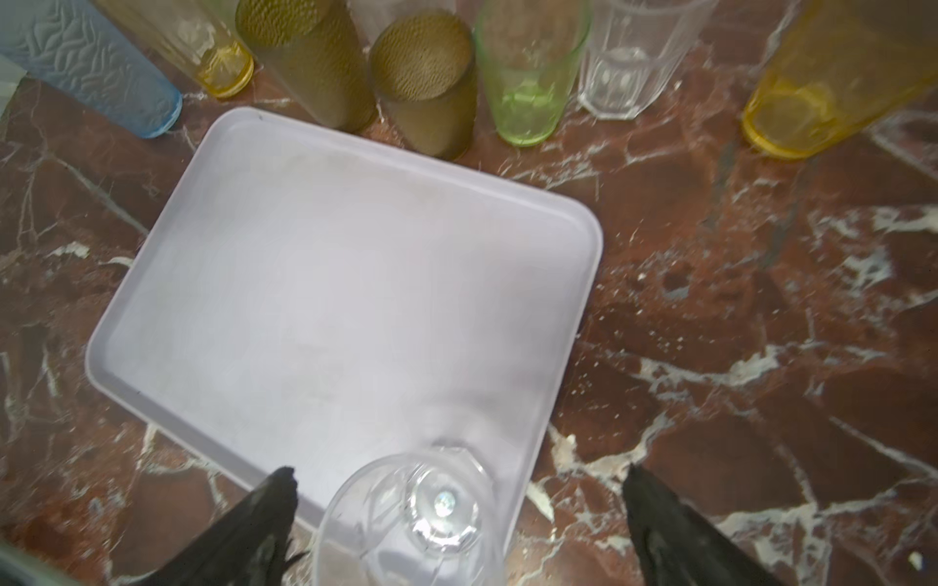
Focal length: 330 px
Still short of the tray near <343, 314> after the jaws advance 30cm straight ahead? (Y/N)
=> N
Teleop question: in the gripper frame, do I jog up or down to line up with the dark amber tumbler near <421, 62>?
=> Up
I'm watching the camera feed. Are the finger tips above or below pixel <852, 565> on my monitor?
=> Above
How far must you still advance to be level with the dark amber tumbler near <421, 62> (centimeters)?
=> 23.5cm
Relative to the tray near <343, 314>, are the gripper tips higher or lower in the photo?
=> Lower
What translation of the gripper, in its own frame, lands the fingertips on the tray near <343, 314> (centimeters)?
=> Left by 9.5cm; down by 4.5cm; forward by 17.1cm
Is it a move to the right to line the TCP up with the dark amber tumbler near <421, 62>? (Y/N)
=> N
